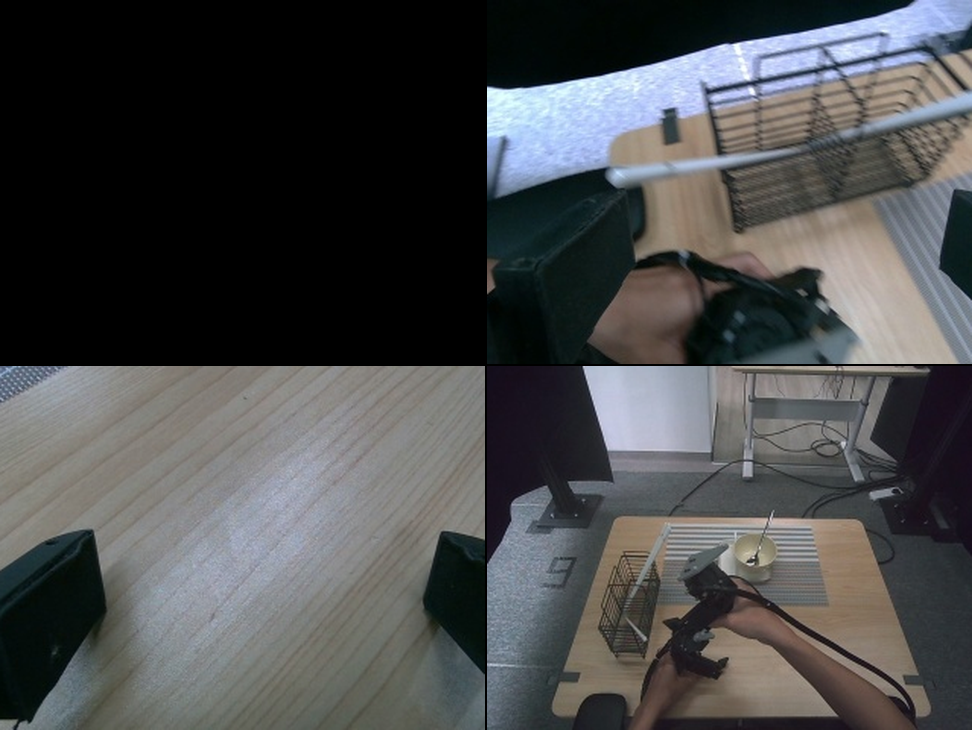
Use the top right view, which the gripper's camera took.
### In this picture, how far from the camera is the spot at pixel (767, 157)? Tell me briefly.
233 mm, roughly.

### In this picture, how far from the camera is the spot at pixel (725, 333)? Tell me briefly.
179 mm, roughly.

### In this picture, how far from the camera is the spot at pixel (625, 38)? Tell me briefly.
1088 mm, roughly.

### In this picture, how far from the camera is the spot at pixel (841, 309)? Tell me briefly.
286 mm, roughly.

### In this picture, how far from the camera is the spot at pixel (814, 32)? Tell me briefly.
1510 mm, roughly.

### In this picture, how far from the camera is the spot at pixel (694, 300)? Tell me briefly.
214 mm, roughly.

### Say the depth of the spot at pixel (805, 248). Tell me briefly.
321 mm.

